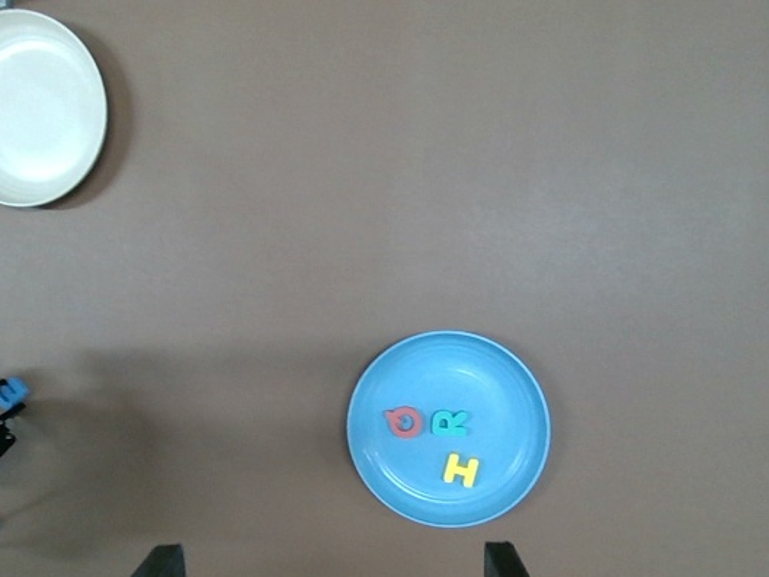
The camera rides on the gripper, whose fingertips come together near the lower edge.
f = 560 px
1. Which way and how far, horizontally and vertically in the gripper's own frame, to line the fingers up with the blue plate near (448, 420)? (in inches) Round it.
The sideways and vertical offset from the gripper's axis to the blue plate near (448, 420) is 4 inches to the right and 2 inches down.
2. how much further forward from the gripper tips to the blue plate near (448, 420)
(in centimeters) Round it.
About 40 centimeters.
